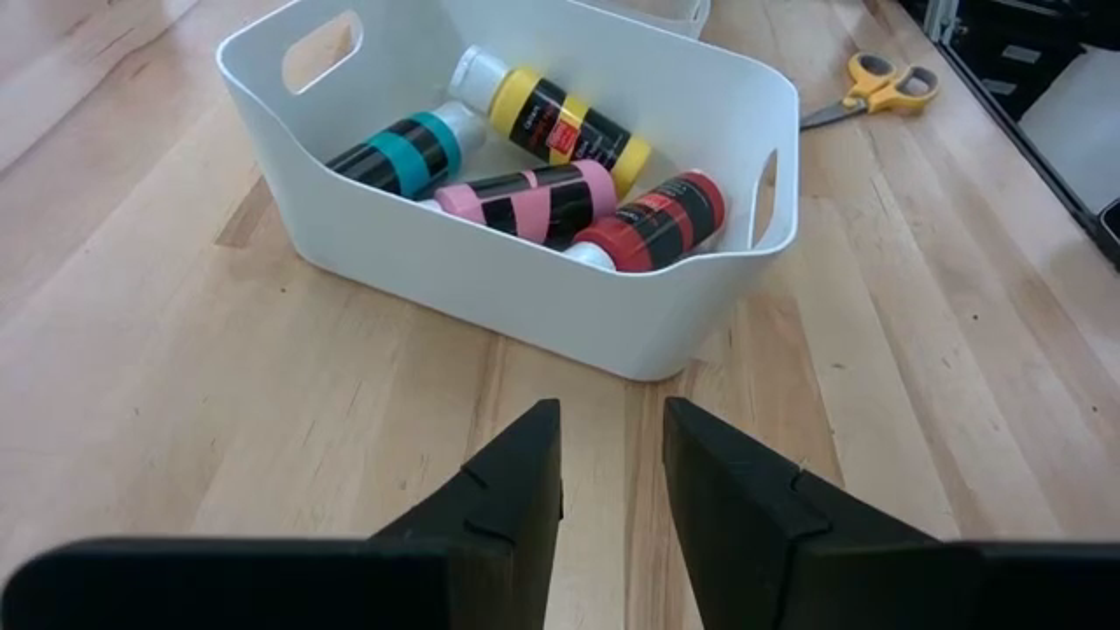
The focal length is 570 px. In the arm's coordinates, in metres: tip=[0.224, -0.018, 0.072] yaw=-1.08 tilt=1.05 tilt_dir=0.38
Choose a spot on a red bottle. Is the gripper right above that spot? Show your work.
Red bottle: at (639, 238)
Going straight down, the gripper lands at: (546, 560)
Gap right in the picture ≈ 0.029 m
Gap up in the picture ≈ 0.113 m
Picture right, in the arm's axes = (cos(yaw), sin(yaw)) = (cos(-1.08), sin(-1.08)) = (0.471, -0.882)
Picture up, in the arm's axes = (-sin(yaw), cos(yaw)) = (0.882, 0.471)
Move = gap right · picture right + gap up · picture up = 0.029 · (0.471, -0.882) + 0.113 · (0.882, 0.471) = (0.113, 0.028) m
Target = tip + move = (0.224, -0.018) + (0.113, 0.028) = (0.337, 0.010) m
Distance to move = √(0.113² + 0.028²) = 0.116 m
Lined up (within 0.02 m)? 0.116 ≥ 0.02, so no
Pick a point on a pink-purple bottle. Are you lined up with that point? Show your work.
Pink-purple bottle: at (538, 203)
Going straight down, the gripper lands at: (546, 560)
Gap right in the picture ≈ -0.012 m
Gap up in the picture ≈ 0.128 m
Picture right, in the arm's axes = (cos(yaw), sin(yaw)) = (cos(-1.08), sin(-1.08)) = (0.471, -0.882)
Picture up, in the arm's axes = (-sin(yaw), cos(yaw)) = (0.882, 0.471)
Move = gap right · picture right + gap up · picture up = -0.012 · (0.471, -0.882) + 0.128 · (0.882, 0.471) = (0.107, 0.071) m
Target = tip + move = (0.224, -0.018) + (0.107, 0.071) = (0.331, 0.053) m
Distance to move = √(0.107² + 0.071²) = 0.128 m
Lined up (within 0.02 m)? 0.128 ≥ 0.02, so no
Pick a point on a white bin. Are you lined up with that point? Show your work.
White bin: at (697, 97)
Going straight down, the gripper lands at: (546, 560)
Gap right in the picture ≈ 0.057 m
Gap up in the picture ≈ 0.191 m
Picture right, in the arm's axes = (cos(yaw), sin(yaw)) = (cos(-1.08), sin(-1.08)) = (0.471, -0.882)
Picture up, in the arm's axes = (-sin(yaw), cos(yaw)) = (0.882, 0.471)
Move = gap right · picture right + gap up · picture up = 0.057 · (0.471, -0.882) + 0.191 · (0.882, 0.471) = (0.195, 0.040) m
Target = tip + move = (0.224, -0.018) + (0.195, 0.040) = (0.419, 0.022) m
Distance to move = √(0.195² + 0.040²) = 0.199 m
Lined up (within 0.02 m)? 0.199 ≥ 0.02, so no
